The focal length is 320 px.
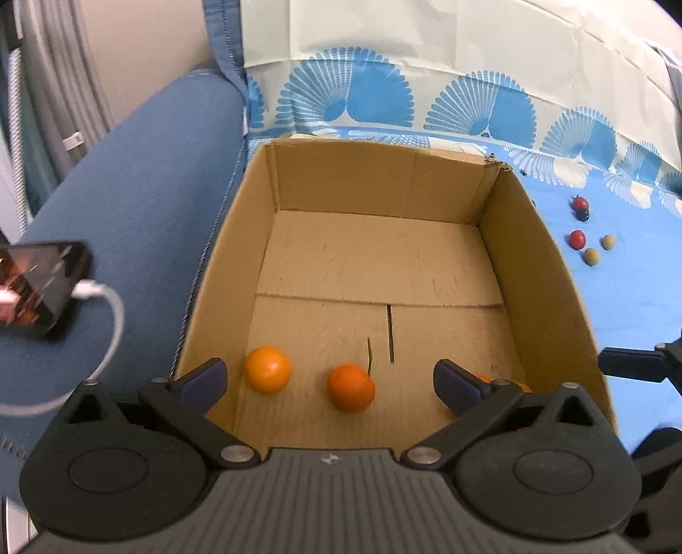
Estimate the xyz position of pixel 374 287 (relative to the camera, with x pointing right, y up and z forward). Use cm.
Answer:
(4.4, -0.2, 32.9)

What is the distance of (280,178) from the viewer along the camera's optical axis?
0.355 metres

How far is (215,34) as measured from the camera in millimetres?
415

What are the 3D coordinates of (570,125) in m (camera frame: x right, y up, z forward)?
(0.562, 0.378, 0.519)

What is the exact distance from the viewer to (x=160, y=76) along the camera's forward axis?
0.614 meters

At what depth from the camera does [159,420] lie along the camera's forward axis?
73 mm

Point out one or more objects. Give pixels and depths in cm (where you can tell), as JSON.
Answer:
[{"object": "phone", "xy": [38, 285]}, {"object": "open cardboard box", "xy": [550, 272], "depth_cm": 23.8}]

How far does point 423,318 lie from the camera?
308 millimetres

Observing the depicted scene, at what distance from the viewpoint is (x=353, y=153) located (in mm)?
327

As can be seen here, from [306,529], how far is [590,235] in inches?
24.33

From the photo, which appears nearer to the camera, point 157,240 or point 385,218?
point 157,240

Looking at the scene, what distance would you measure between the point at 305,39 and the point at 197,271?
446mm

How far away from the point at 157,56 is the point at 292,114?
0.469 m

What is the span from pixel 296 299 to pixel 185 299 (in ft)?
0.362

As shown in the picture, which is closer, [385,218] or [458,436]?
[458,436]

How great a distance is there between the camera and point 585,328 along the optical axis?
0.605 feet

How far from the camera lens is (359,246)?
14.20 inches

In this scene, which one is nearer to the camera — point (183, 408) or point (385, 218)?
point (183, 408)
